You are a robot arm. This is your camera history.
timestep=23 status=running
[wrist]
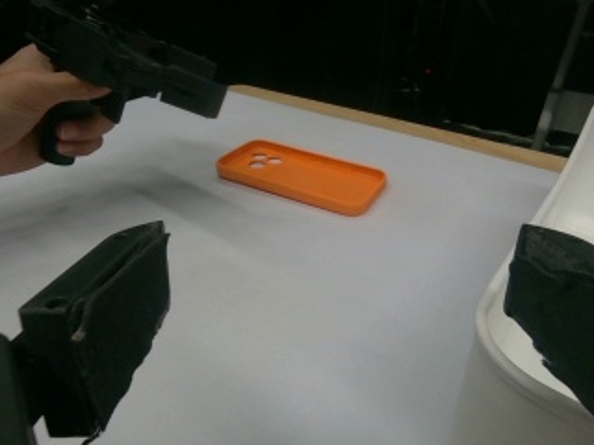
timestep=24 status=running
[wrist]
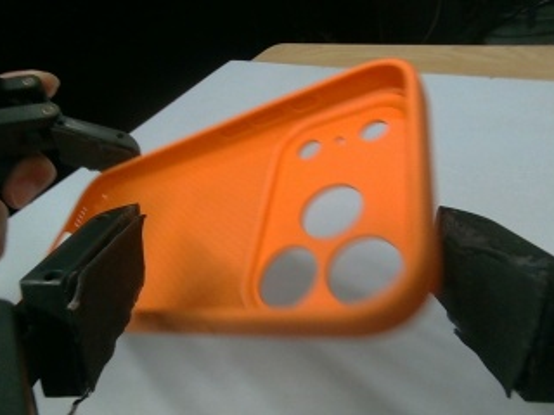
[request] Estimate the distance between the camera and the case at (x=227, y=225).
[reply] 0.123 m.
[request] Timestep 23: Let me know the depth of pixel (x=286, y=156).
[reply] 0.419 m.
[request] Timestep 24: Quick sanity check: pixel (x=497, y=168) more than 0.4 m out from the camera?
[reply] No.
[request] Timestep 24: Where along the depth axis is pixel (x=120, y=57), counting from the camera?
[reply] 0.953 m.
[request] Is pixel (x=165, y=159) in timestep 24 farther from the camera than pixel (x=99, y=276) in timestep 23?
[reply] Yes.
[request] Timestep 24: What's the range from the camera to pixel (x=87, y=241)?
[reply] 0.075 m.
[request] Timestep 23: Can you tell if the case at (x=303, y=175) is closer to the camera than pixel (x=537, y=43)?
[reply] Yes.
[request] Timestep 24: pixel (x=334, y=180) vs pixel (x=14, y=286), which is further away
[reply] Pixel (x=14, y=286).
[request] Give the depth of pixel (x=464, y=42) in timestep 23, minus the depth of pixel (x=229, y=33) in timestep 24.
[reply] 0.439 m.
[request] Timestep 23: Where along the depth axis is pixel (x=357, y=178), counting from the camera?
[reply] 0.382 m.
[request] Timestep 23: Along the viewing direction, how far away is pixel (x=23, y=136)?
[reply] 0.286 m.
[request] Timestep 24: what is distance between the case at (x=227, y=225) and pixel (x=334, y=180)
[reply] 0.039 m.
